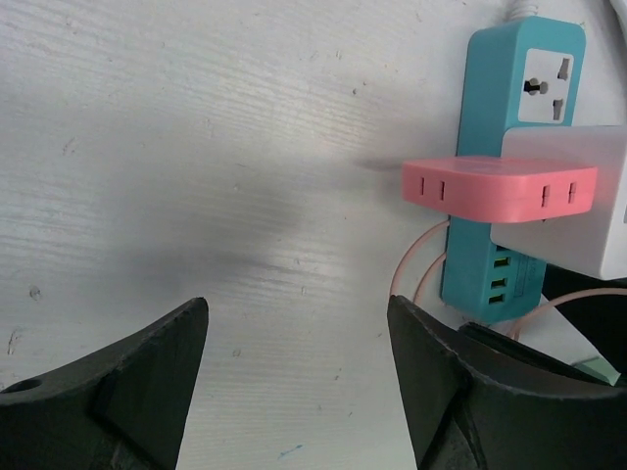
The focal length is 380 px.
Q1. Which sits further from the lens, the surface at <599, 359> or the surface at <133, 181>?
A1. surface at <599, 359>

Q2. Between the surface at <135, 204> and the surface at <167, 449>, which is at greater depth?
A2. surface at <135, 204>

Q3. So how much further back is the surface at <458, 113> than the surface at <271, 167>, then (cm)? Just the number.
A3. 3.2

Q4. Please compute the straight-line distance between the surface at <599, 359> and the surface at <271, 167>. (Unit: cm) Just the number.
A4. 33.7

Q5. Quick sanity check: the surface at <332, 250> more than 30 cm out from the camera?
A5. No

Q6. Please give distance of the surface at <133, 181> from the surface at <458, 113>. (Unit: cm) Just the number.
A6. 16.8

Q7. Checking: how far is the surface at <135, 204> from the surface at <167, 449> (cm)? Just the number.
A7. 9.8

